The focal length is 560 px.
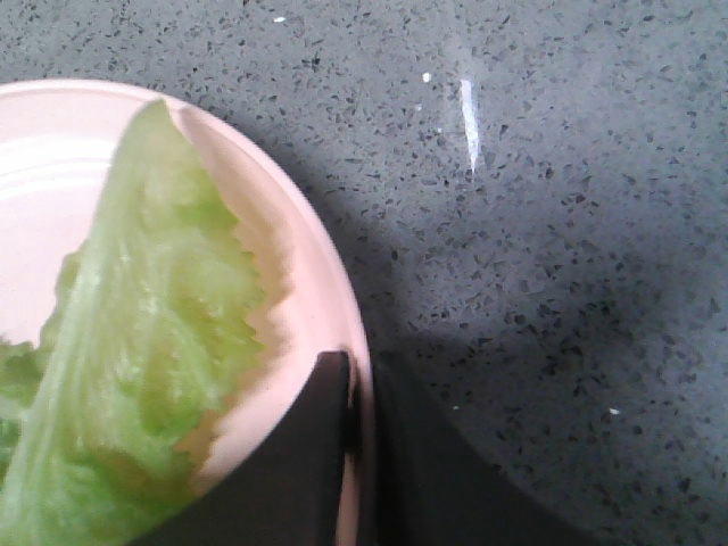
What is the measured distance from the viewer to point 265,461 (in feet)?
0.25

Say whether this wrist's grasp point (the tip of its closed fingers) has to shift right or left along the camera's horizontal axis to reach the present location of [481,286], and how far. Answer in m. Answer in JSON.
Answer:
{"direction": "right", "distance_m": 0.032}

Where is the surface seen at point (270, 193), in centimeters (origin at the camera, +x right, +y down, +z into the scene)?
(-2.4, -1.6, 14.2)

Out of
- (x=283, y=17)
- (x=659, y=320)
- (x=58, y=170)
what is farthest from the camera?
(x=283, y=17)

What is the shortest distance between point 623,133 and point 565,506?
0.330 ft

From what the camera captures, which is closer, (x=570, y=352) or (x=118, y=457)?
(x=118, y=457)

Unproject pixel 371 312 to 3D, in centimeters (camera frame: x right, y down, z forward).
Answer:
(0.2, 1.5, 15.3)

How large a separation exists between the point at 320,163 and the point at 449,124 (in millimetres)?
41

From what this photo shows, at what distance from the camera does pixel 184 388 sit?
125 mm

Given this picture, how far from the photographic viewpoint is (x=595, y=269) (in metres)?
0.15

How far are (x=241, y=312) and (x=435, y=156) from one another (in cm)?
7.4

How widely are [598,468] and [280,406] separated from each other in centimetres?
7.5

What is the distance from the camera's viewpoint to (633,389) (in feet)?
0.45

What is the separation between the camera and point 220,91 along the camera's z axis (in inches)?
7.30

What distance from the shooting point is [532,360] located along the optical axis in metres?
0.14

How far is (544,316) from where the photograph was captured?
0.15 meters

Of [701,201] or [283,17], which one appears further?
[283,17]

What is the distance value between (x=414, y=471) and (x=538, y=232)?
96 millimetres

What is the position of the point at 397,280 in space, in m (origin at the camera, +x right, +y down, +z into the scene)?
(0.009, 0.007, 0.155)

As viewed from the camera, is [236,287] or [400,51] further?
[400,51]

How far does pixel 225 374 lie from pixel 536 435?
2.94 inches

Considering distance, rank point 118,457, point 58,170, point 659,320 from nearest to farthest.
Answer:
point 118,457
point 659,320
point 58,170

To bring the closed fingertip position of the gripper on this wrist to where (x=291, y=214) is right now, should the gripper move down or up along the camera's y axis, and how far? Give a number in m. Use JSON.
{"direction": "up", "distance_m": 0.040}

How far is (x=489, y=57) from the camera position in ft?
0.58

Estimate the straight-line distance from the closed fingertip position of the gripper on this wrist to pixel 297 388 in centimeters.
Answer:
1.9

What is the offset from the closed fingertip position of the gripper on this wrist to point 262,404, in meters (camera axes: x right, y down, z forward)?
(-0.024, 0.004, 0.011)

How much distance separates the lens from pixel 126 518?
11.6cm
